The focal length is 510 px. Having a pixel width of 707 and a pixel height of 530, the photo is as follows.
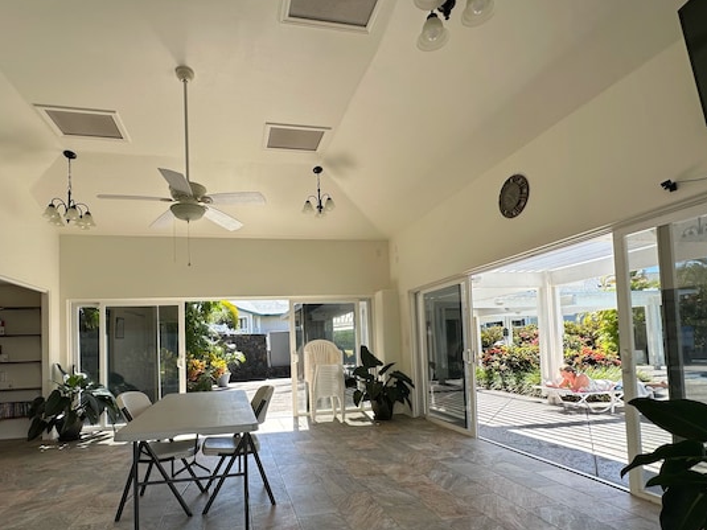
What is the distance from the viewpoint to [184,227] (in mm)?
7279

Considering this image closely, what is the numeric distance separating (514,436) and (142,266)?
17.8 feet

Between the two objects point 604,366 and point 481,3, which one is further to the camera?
point 604,366

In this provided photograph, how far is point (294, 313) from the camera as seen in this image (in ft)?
25.9

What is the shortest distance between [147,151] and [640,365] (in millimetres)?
5116

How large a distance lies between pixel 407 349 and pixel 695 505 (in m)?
5.55

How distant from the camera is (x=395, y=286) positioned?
8008mm

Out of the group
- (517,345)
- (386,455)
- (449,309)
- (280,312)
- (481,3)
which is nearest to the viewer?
(481,3)

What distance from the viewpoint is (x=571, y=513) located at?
10.9 feet

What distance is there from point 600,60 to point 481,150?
157 cm

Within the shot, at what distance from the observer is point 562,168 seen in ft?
13.4

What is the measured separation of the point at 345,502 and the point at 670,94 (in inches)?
136

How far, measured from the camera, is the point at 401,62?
4065 millimetres

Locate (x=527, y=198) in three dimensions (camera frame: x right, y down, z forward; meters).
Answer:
(1.54, -0.58, 4.54)

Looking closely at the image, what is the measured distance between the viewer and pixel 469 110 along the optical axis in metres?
4.39

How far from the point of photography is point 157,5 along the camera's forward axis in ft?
11.0

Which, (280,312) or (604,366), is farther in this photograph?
(280,312)

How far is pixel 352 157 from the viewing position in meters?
5.88

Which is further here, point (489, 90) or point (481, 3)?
point (489, 90)

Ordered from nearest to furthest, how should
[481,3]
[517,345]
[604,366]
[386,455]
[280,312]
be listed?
1. [481,3]
2. [386,455]
3. [604,366]
4. [517,345]
5. [280,312]

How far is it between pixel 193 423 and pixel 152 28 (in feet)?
8.71

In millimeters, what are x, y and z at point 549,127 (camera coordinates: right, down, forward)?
(1598, -1122, 4209)

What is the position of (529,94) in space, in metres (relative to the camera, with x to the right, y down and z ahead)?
(1.35, -1.31, 3.96)
